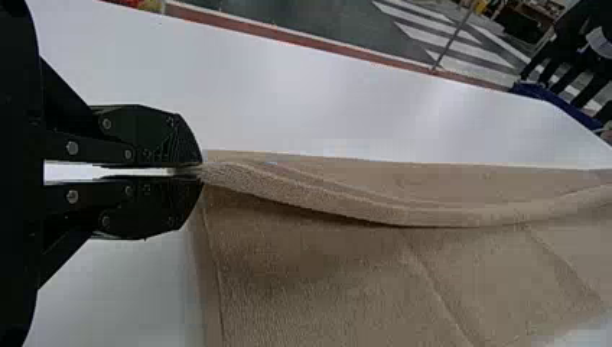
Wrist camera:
The estimated distance from the surface at x=192, y=99 to the surface at x=396, y=145 is 27.4 cm.
The camera sees the surface at x=347, y=33 at a depth of 351.3 cm.
The z-distance from the camera to the surface at x=82, y=250 is 20.9 cm.
The Euclidean distance from the surface at x=347, y=33 to the surface at x=82, y=250 measures 372.6 cm.
The distance separating the surface at x=536, y=275 and the surface at x=197, y=75 is roughly 46.0 cm.
Of the surface at x=197, y=75 and the surface at x=533, y=156, the camera is farther from the surface at x=533, y=156.
The distance from the camera to the surface at x=396, y=145 exceeds that to the surface at x=192, y=99 by 7.5 cm.
Looking through the camera, the surface at x=536, y=275 is about 33.4 cm away.
